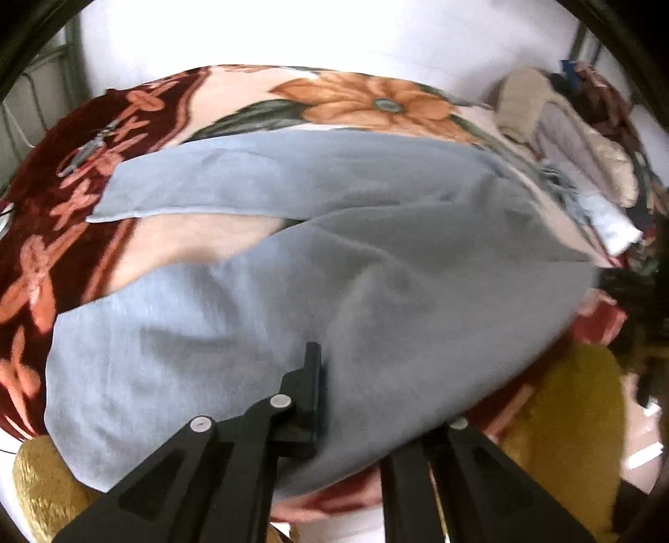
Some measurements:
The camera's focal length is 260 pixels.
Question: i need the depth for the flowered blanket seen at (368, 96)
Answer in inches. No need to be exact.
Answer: 19 inches.

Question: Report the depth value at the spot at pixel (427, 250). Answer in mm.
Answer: 187 millimeters.

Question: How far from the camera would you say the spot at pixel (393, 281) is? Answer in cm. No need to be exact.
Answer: 16 centimeters.

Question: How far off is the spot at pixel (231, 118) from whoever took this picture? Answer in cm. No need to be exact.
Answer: 35 centimeters.

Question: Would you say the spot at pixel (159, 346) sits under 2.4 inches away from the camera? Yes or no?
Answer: No.

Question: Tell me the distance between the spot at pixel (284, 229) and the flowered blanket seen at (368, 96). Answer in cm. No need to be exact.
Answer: 50 centimeters.

